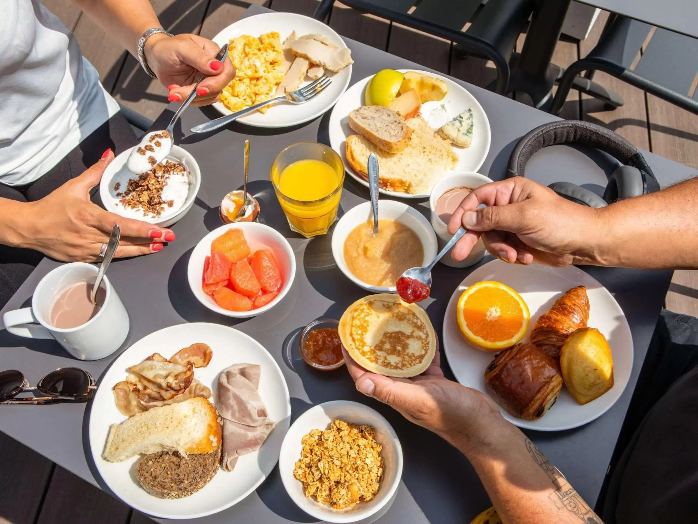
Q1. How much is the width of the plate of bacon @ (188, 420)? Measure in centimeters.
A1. About 24.0 centimeters

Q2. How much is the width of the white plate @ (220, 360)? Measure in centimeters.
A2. About 24.3 centimeters

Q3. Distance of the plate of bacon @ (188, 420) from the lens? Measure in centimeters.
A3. About 74.5 centimeters

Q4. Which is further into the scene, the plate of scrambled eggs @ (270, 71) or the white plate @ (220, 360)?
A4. The plate of scrambled eggs

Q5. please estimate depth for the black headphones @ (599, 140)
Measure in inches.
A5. About 35.6 inches

